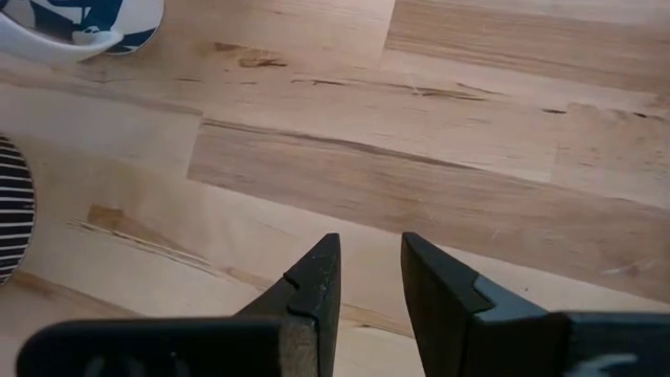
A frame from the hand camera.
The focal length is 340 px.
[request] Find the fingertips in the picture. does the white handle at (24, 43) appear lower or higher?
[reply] Higher.
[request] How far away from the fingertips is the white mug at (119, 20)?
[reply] About 7.9 inches.
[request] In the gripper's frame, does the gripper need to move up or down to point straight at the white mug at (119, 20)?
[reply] Up.
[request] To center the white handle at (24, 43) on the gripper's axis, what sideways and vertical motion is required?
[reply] 5.8 inches left / 2.5 inches up.
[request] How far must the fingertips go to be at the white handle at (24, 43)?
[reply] About 6.8 inches.
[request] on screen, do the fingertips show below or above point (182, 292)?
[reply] Above.
